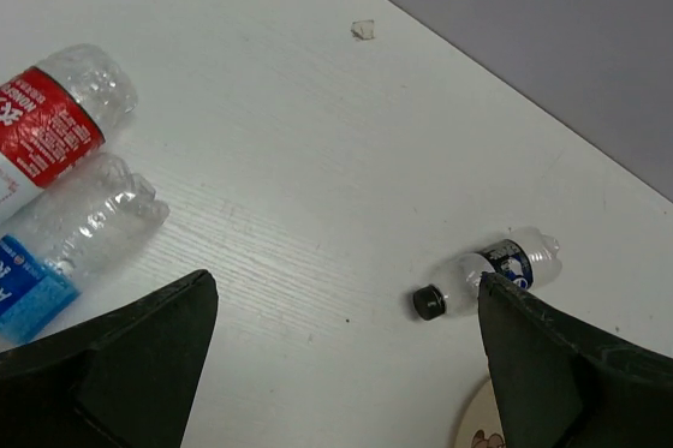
[request] Left of the end effector or right of it, where's the red-label bottle located at (47, 135)?
[reply] To line up with the red-label bottle located at (47, 135), the gripper must shift left.
[request] The gripper needs to line up with the small black-capped bottle located at (465, 276); what side-to-side move does that take?
[reply] Taken left-right from the claw, the small black-capped bottle located at (465, 276) is located 10.0 cm right.
[request] distance left right from fingers to the blue-label bottle located at (59, 249)?
[reply] The lateral offset of the blue-label bottle located at (59, 249) from the gripper fingertips is 18.5 cm left.
[request] Is the gripper going to be short of the small black-capped bottle located at (465, 276) even after moving 35 cm in the direction it points? True or false?
[reply] False
